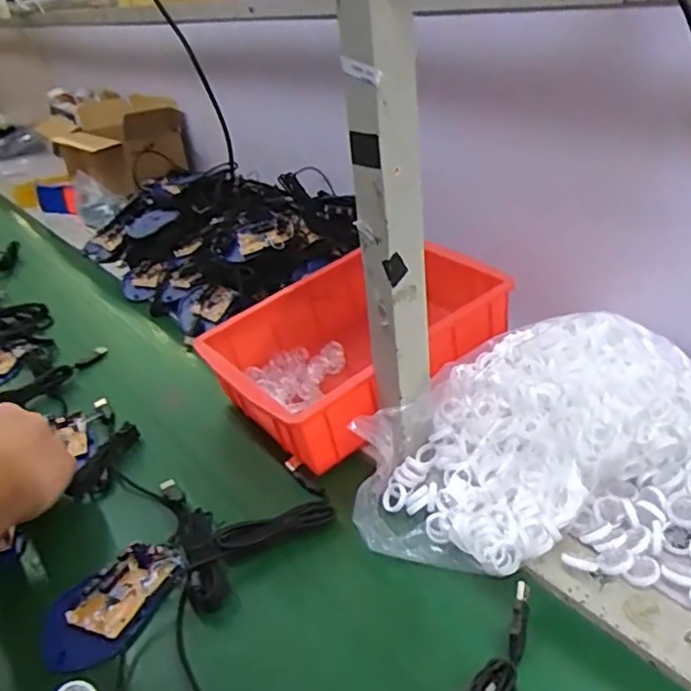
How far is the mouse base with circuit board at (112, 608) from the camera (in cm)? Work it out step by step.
Edge pixels: (43, 661), (183, 559)
Physical span ≈ 13.0 cm
Span in pixels = √((183 - 43)² + (661 - 559)²) = 173 px
Focal length ≈ 620 px
Depth = focal length × physical span / span in pixels = 620 × 13.0 / 173 = 46.6 cm
